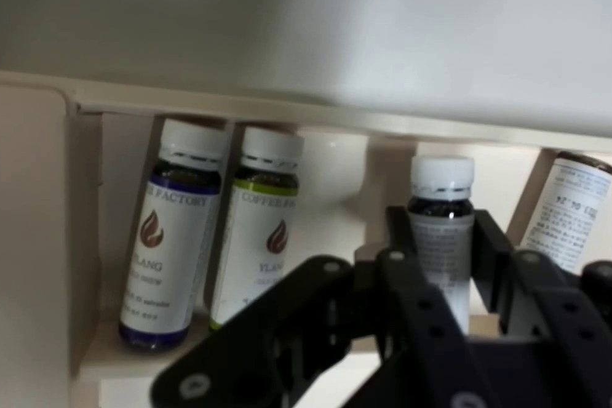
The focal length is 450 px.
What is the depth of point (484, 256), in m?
0.15
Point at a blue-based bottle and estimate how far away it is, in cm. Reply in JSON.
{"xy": [176, 227], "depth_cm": 14.8}
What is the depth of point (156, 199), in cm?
14.5
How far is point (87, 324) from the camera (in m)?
0.15
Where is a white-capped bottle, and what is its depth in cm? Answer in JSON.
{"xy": [266, 181], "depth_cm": 15.3}
